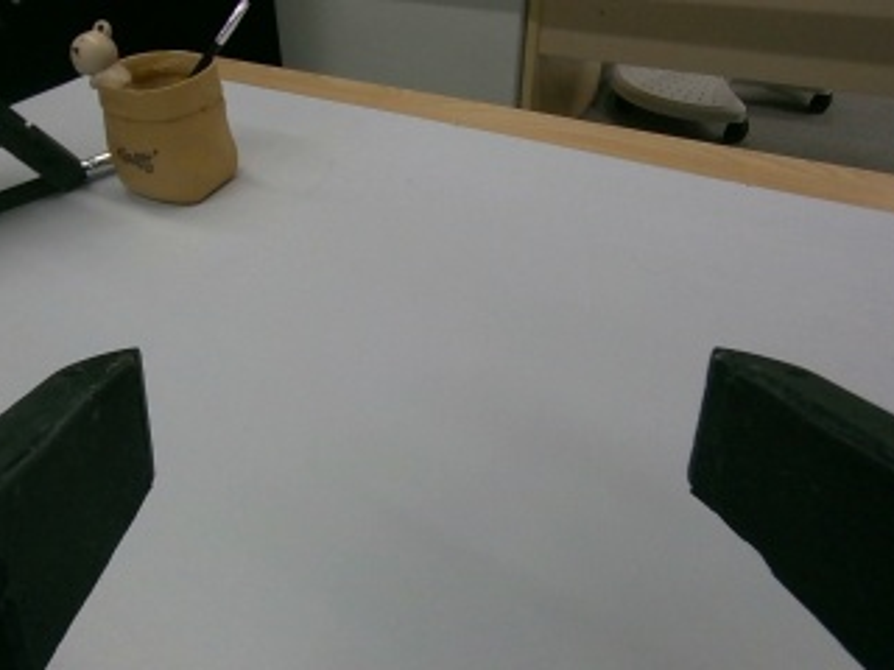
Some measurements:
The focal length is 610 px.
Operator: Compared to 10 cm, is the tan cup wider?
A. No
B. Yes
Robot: A. No
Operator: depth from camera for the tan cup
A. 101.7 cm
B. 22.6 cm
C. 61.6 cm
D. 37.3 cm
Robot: D. 37.3 cm
